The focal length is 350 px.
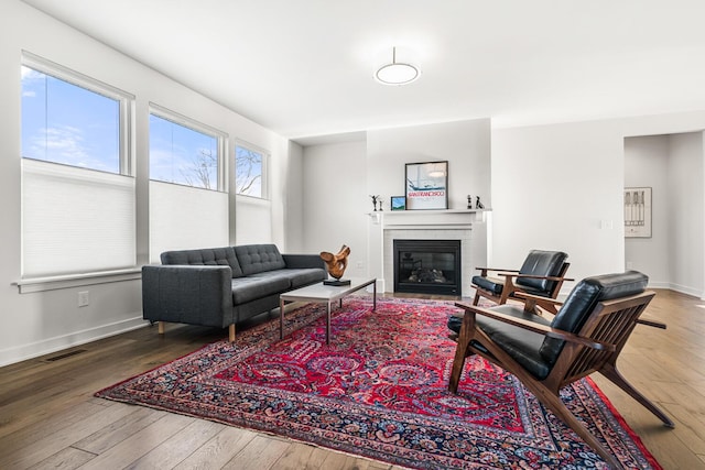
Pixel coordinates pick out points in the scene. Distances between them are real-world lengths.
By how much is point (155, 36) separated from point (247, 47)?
768 mm

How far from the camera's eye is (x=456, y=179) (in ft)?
17.4

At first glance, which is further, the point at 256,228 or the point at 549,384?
the point at 256,228

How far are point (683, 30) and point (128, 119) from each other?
201 inches

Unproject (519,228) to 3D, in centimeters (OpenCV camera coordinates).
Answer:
(269, -11, 557)

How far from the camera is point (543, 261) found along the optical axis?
3795 millimetres

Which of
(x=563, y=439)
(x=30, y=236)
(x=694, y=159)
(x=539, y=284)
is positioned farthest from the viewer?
(x=694, y=159)

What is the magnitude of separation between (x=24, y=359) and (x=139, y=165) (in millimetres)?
1896

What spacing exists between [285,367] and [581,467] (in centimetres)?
171

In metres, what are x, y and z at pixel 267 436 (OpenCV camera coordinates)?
(-0.39, 0.93, 1.59)

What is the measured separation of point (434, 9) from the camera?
105 inches

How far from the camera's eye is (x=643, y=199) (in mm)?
5820

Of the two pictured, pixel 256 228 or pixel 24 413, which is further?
pixel 256 228

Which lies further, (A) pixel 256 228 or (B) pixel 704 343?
(A) pixel 256 228

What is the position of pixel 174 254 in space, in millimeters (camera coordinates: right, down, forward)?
(-1789, 199, 3477)

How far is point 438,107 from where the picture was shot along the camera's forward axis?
4.75 m

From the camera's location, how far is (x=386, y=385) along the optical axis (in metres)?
2.11

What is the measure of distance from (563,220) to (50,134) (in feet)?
20.8

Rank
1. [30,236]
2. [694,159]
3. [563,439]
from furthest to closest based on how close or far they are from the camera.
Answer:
1. [694,159]
2. [30,236]
3. [563,439]

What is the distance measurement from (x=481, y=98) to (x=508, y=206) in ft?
6.39

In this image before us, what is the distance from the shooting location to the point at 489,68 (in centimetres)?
363

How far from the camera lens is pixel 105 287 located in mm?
3172

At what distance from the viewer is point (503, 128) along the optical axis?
5.61 meters
